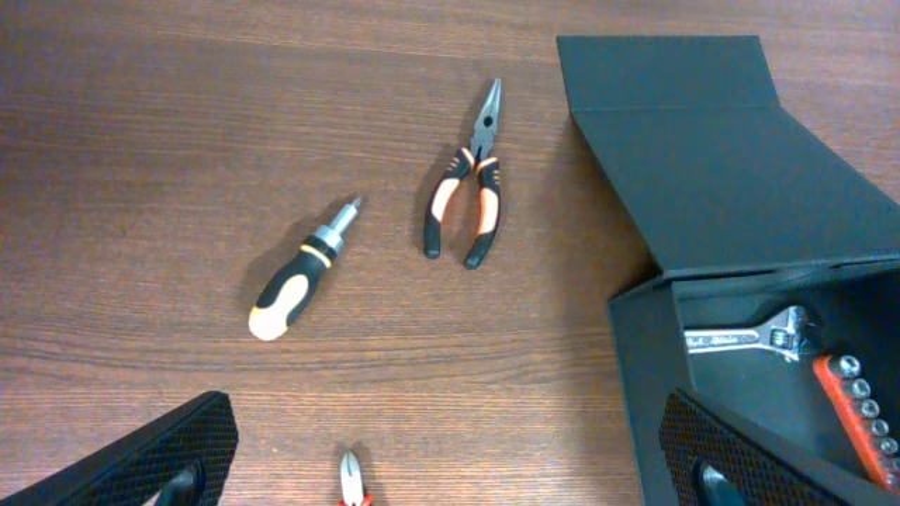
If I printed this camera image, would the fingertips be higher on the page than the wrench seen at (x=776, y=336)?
no
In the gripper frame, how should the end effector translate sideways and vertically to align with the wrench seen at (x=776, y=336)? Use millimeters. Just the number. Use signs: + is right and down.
[+249, +136]
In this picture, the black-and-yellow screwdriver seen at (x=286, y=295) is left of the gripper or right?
left
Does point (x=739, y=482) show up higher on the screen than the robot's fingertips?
no
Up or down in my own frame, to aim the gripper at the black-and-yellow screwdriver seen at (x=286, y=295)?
down
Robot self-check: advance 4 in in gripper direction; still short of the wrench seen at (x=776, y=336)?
yes
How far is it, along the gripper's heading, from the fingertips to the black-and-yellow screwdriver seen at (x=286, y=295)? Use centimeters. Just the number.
18.2
